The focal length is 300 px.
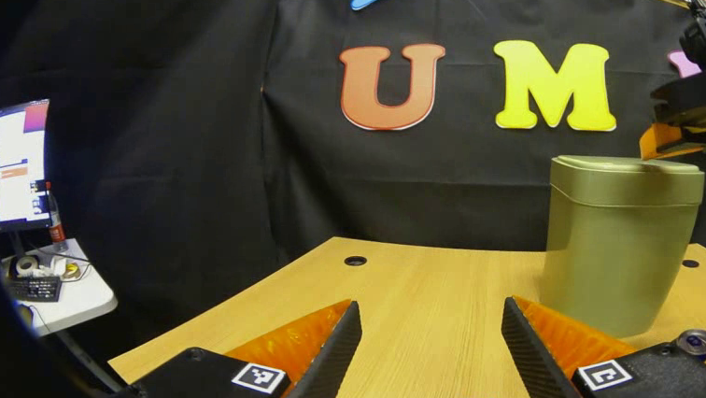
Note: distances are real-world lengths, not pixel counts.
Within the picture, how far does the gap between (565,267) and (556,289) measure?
0.164 ft

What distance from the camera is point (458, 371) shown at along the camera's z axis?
0.31 m

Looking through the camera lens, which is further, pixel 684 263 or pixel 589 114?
pixel 589 114

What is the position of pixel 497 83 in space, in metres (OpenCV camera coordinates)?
(0.390, -0.374, 0.710)

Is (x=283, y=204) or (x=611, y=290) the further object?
(x=283, y=204)

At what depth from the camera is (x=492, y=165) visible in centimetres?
73.6

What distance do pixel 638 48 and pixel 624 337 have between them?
900 millimetres

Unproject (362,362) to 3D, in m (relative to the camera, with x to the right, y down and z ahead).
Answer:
(-0.003, 0.250, 0.350)

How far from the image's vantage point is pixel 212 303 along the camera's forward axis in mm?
832

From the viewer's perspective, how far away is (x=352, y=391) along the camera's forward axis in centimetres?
29.5

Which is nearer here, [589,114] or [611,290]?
[611,290]

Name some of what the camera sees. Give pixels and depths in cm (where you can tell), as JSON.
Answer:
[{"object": "pop can", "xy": [695, 343]}, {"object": "closed lid", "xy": [627, 168], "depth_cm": 22.2}, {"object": "worktop", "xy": [402, 287], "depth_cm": 55.4}]

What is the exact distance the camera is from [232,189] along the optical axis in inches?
34.32

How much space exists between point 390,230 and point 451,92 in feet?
1.59

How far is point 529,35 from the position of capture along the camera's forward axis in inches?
25.65

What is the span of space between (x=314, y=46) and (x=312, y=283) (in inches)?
31.25

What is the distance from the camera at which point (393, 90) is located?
813 mm

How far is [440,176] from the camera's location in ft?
2.59
